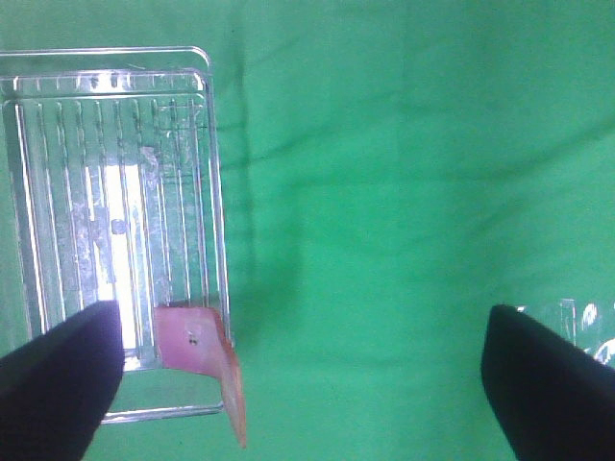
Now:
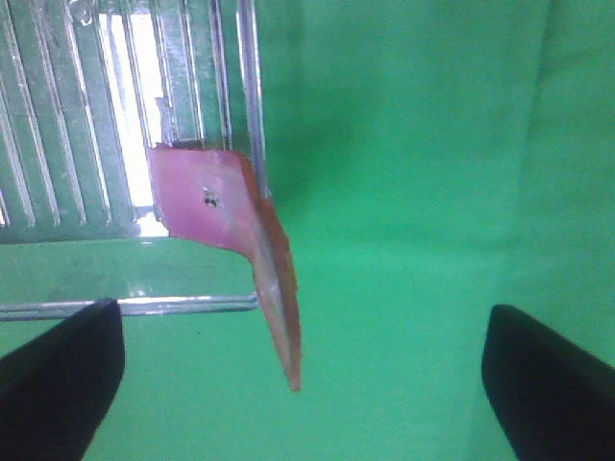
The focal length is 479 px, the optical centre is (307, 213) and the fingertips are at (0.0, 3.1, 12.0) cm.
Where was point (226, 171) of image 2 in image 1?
[204, 320]
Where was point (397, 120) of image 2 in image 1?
[316, 281]
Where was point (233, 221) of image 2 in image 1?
[208, 354]
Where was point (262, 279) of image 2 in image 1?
[227, 393]
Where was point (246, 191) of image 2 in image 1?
[216, 333]
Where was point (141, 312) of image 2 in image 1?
[145, 419]
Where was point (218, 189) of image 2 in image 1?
[199, 333]
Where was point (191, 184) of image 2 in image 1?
[181, 331]
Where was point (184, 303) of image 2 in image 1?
[175, 411]
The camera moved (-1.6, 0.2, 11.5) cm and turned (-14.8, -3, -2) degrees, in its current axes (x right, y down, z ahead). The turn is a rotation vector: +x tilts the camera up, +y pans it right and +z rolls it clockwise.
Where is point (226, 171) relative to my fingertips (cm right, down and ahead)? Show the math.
Match in image 1: (204, 320)
Lens distortion: small, but the parallax is too slight for a reliable depth
Estimated depth ≈ 18.9 cm
Right of the camera = (x - centre x) * depth / focal length = (226 - 307) * 18.9 / 479 = -3.2 cm
Down from the camera = (y - centre y) * depth / focal length = (171 - 213) * 18.9 / 479 = -1.7 cm
From the fingertips = (right, down, depth) - fingertips = (-3.2, -1.7, 18.9) - (0.0, 3.1, 12.0) = (-3.2, -4.8, 6.9) cm
Between the fingers? no
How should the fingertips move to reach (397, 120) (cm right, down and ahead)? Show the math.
Match in image 1: (316, 281)
Lens distortion: small
Corrected for the turn = (316, 281) rotated by (14.8, 3, 2) degrees = (341, 157)
Shift in x = 341 - 397 = -56 px
Pixels from centre = 341 - 307 = 34 px
Depth = (focal length * move right - pixels from centre * move ahead) / shift = (479 * (-1.6) - 34 * 11.5) / (-56) = (-766.4 - 391) / (-56) = -1157.4 / (-56) = 20.7 cm
Right of the camera = (x - centre x) * depth / focal length = (397 - 307) * 20.7 / 479 = 3.9 cm
Down from the camera = (y - centre y) * depth / focal length = (120 - 213) * 20.7 / 479 = -4.0 cm
From the fingertips = (right, down, depth) - fingertips = (3.9, -4.0, 20.7) - (0.0, 3.1, 12.0) = (3.9, -7.1, 8.7) cm
Between the fingers? no
